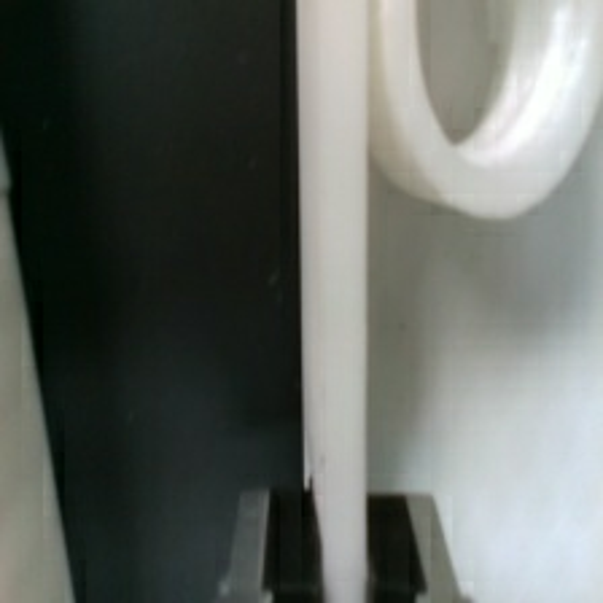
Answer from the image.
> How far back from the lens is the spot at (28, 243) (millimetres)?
91 mm
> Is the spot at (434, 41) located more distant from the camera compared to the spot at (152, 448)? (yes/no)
no
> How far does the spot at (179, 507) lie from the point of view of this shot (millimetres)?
100 mm
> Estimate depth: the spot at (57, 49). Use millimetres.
87 mm
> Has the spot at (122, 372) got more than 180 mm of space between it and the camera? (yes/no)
no
